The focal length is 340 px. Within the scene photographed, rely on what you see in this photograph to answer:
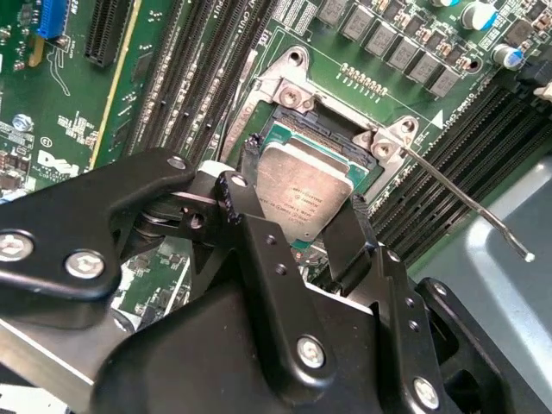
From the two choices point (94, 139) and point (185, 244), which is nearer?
point (94, 139)

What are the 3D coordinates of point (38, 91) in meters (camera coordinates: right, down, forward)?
(-0.101, -0.048, 0.143)

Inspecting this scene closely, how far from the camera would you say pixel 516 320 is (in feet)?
0.45

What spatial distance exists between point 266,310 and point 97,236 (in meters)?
0.04

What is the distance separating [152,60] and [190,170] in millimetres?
55

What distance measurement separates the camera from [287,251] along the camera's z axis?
0.09 m

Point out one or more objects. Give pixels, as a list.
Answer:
- thin locking lever (466, 201)

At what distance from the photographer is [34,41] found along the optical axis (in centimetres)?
12.1

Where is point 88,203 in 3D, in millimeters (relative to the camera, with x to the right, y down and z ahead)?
(-41, 0, 74)

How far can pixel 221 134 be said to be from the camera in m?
0.15

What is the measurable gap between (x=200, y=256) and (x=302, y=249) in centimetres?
7.1

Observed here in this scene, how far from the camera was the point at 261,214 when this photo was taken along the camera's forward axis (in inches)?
3.97

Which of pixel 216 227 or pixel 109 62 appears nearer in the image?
pixel 216 227

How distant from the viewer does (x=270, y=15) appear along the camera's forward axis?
0.12 metres

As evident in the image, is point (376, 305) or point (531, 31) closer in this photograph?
point (376, 305)

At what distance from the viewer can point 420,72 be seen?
0.13 meters

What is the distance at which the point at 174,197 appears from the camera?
100 millimetres
